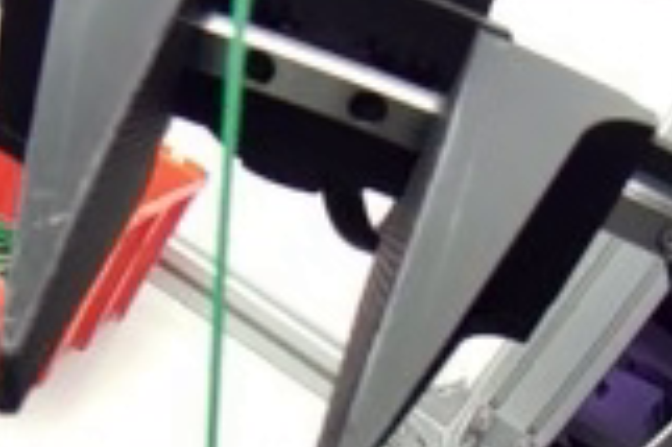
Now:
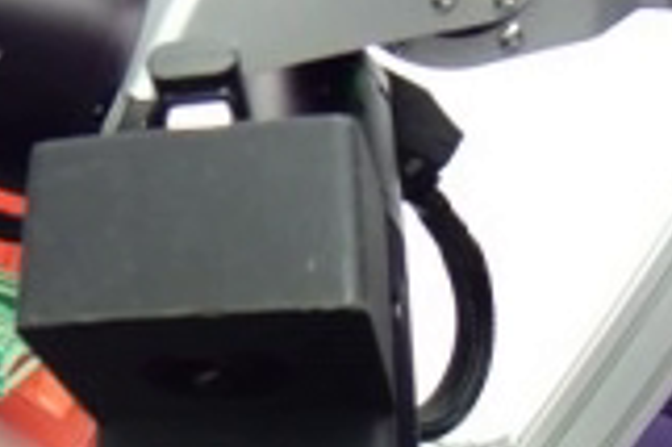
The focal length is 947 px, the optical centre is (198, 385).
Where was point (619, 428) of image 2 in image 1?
[578, 371]
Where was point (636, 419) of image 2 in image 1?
[595, 363]
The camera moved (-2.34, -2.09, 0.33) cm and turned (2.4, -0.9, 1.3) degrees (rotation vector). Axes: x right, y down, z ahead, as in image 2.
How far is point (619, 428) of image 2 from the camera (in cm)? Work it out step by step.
Match in image 1: (578, 371)
Lens distortion: too large to triangulate
Estimated depth ≈ 70.9 cm
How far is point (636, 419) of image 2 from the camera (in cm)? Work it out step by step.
Match in image 1: (595, 363)
Lens distortion: too large to triangulate
Estimated depth ≈ 70.4 cm
